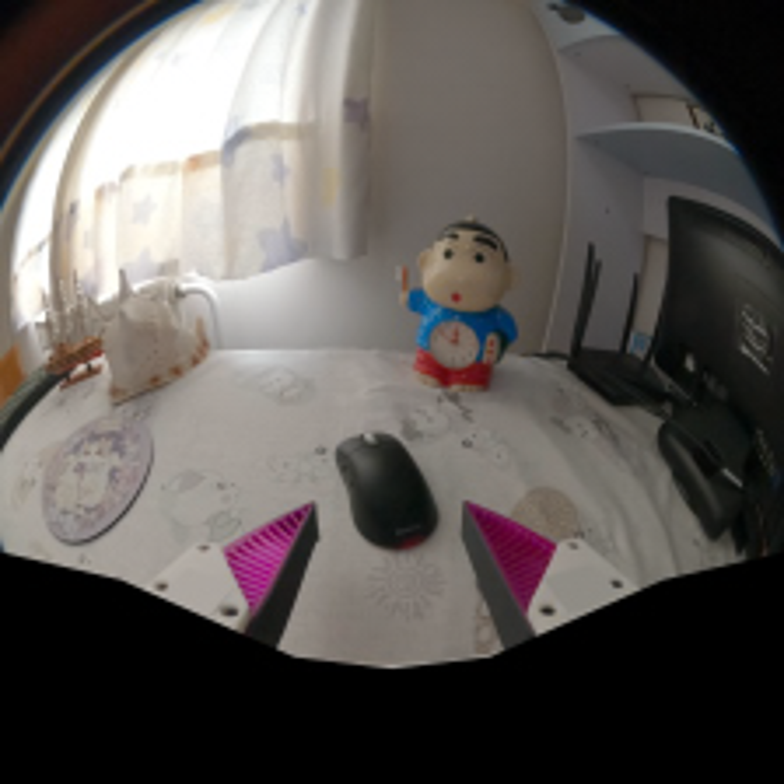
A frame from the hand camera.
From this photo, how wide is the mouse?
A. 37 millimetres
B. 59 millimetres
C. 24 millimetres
B. 59 millimetres
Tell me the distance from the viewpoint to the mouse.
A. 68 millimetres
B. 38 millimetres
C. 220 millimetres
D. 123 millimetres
C. 220 millimetres
